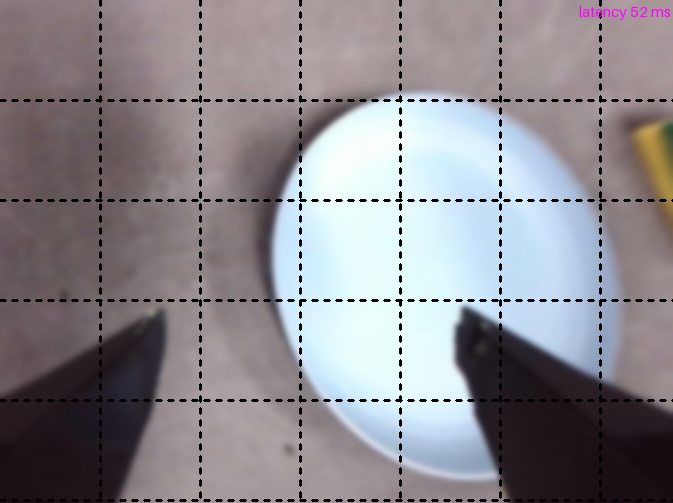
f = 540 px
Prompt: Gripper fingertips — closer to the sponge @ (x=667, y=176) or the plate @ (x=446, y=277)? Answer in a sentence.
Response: Pretty sure it's the plate.

